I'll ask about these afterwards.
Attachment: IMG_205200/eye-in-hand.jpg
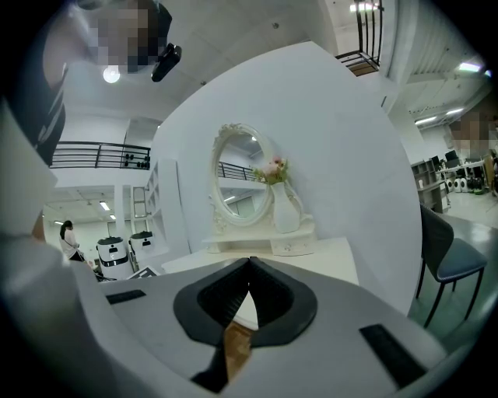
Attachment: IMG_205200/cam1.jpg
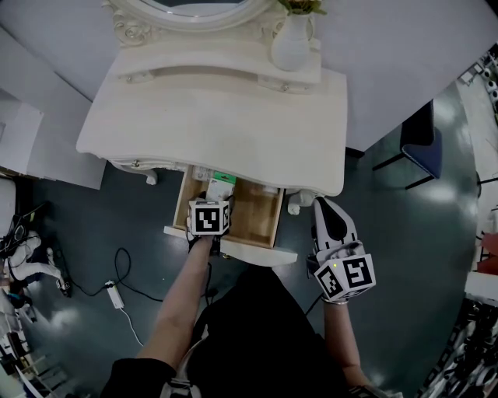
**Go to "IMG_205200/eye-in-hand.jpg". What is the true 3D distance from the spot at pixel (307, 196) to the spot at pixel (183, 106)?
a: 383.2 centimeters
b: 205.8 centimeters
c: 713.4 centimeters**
b

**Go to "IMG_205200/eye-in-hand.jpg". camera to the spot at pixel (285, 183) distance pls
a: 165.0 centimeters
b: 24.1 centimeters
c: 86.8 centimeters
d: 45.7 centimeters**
d

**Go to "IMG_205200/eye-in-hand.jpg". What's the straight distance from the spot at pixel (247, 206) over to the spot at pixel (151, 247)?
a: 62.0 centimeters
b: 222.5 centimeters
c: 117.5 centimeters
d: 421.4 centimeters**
b

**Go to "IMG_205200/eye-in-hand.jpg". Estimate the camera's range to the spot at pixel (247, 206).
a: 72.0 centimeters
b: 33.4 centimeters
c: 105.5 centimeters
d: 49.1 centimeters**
a

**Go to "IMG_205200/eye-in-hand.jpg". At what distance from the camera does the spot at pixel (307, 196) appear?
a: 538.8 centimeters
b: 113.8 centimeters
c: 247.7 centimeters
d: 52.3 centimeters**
d

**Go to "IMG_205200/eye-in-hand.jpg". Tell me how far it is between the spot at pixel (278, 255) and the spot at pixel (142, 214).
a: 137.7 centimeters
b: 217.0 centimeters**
b

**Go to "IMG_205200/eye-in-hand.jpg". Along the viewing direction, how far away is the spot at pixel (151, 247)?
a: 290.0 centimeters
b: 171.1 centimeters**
b

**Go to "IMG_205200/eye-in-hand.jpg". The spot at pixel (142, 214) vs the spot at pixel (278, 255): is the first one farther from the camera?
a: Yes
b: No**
a

